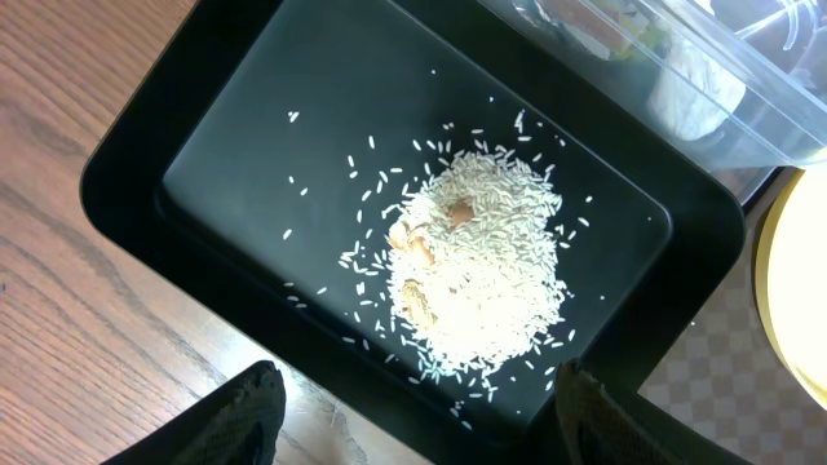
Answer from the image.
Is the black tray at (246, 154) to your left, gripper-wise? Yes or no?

yes

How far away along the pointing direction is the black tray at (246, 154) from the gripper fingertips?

Roughly 150 millimeters ahead of the tips.

